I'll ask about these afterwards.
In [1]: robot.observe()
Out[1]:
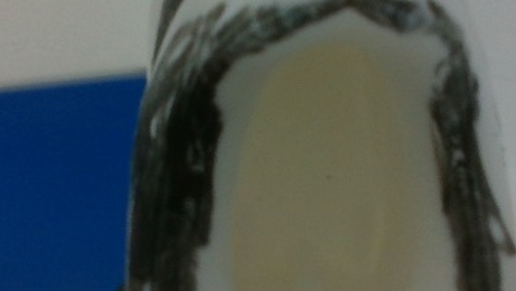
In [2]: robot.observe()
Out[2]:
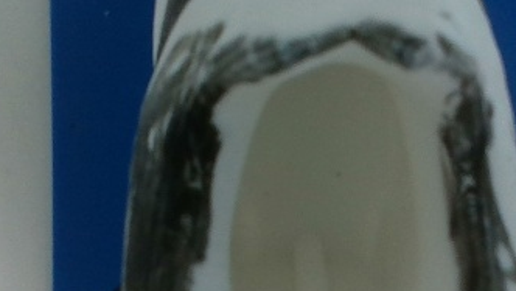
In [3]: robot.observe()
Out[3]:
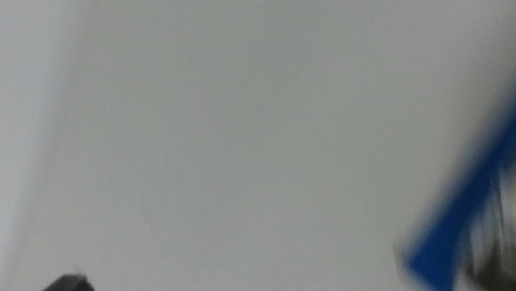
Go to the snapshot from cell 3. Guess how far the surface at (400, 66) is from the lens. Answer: Around 38.1 cm.
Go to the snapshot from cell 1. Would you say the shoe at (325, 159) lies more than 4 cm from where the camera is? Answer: Yep.
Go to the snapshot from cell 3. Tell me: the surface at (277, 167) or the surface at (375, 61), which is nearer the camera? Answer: The closer one is the surface at (375, 61).
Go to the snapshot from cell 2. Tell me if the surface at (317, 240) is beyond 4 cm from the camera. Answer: Yep.
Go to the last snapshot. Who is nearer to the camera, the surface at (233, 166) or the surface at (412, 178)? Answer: I'd say the surface at (412, 178).
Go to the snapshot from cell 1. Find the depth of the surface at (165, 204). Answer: Roughly 9.1 cm.
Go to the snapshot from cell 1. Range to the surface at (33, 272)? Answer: It's about 21.7 cm away.
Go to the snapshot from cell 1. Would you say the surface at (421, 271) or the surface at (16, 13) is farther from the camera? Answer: It's the surface at (16, 13).
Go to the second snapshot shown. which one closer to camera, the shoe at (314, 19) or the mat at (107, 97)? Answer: The shoe is closer.
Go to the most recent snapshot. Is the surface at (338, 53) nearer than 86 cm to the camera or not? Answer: Yep.
